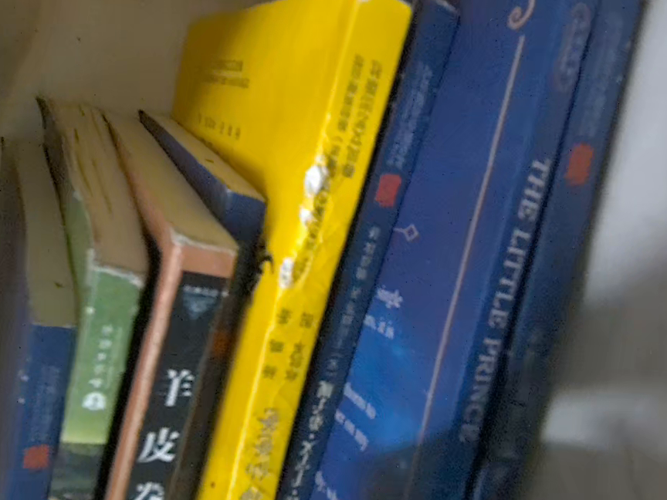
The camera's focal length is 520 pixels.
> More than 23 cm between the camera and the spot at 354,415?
nope
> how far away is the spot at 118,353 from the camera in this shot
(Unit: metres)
0.090 m
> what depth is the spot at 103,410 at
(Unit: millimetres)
91 mm
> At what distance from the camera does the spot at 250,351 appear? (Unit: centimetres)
9.7 cm
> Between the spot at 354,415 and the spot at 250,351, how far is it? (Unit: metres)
0.024 m
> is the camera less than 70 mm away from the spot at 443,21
nope
